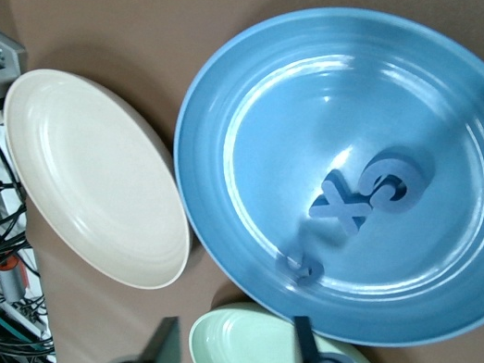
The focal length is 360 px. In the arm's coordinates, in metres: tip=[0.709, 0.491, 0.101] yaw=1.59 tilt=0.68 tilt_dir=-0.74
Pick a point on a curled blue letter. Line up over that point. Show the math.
Curled blue letter: at (395, 184)
Going straight down, the gripper lands at: (307, 228)
Offset right in the picture: about 0.046 m
Offset up in the picture: about 0.047 m
Picture right, in the arm's axes = (cos(yaw), sin(yaw)) = (cos(1.59), sin(1.59)) = (-0.019, 1.000)
Picture up, in the arm's axes = (-sin(yaw), cos(yaw)) = (-1.000, -0.019)
Move = offset right * picture right + offset up * picture up = 0.046 * (-0.019, 1.000) + 0.047 * (-1.000, -0.019) = (-0.048, 0.045) m
Target = tip + move = (0.709, 0.491) + (-0.048, 0.045) = (0.661, 0.536) m
Distance to move = sqrt((-0.048)^2 + 0.045^2) = 0.066 m
Already lined up (within 0.02 m)? 0.066 >= 0.02, so no
